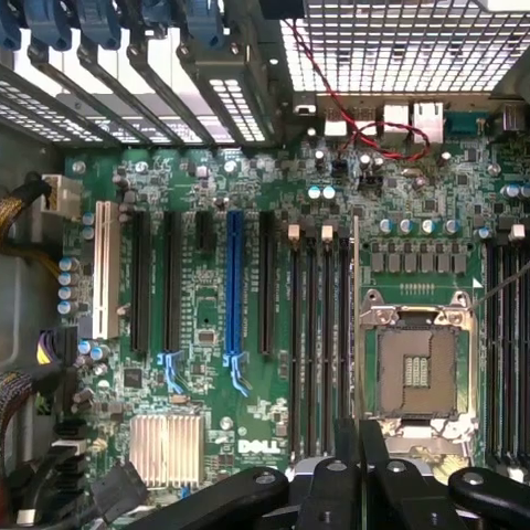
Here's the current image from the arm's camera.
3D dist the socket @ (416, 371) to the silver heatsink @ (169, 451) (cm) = 16.5
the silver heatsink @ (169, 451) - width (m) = 0.046
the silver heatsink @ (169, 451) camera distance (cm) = 27.3
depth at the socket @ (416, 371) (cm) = 27.6
